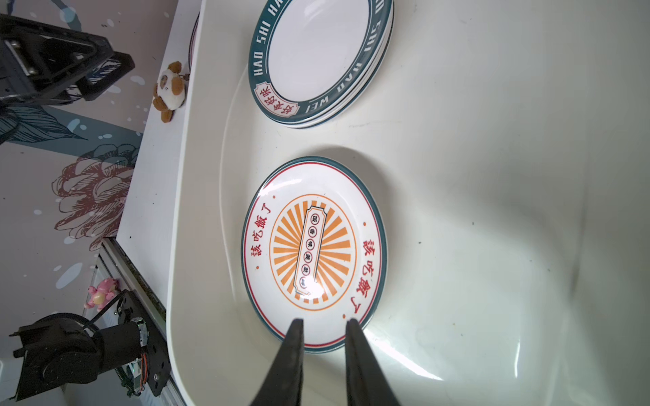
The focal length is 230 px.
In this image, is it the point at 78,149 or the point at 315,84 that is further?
the point at 78,149

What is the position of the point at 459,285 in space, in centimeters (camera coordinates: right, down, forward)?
(10.3, 6.1, 17.3)

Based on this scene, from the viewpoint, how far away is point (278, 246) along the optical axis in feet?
0.881

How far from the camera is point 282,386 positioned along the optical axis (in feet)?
0.203

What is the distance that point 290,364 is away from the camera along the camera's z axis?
0.069 meters

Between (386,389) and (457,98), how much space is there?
7.91 inches

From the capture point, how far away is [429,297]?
0.183m

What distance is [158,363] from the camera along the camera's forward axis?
380 millimetres

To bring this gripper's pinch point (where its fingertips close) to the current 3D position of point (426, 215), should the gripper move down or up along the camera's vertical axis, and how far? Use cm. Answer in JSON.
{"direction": "up", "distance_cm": 3.8}

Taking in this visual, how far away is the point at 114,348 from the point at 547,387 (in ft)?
1.767

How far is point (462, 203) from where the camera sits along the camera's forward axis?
0.582 ft

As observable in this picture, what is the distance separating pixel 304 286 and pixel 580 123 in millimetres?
248

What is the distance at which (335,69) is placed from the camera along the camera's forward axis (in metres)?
0.232

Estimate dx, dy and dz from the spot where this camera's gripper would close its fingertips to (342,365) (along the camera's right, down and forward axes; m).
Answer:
(0.019, 0.103, 0.129)

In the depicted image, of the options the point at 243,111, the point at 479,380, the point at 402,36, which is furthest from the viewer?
the point at 243,111

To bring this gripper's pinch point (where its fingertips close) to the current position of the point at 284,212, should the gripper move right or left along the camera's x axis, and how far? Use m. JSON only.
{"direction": "left", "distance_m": 0.045}

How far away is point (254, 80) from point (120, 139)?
49.4cm

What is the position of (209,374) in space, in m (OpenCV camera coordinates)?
(-0.116, 0.167, 0.231)

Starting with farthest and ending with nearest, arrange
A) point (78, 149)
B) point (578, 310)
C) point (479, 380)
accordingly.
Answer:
1. point (78, 149)
2. point (479, 380)
3. point (578, 310)

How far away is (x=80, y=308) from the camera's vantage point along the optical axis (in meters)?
0.599

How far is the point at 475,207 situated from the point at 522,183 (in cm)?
3.2

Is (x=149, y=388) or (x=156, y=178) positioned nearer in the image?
(x=149, y=388)

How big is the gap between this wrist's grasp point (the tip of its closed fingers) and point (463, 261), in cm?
13.3

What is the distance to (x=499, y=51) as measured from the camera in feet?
0.569

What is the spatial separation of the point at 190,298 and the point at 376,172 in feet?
0.765

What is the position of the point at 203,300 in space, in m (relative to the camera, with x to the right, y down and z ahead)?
(-0.136, 0.106, 0.256)

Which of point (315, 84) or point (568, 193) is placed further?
point (315, 84)
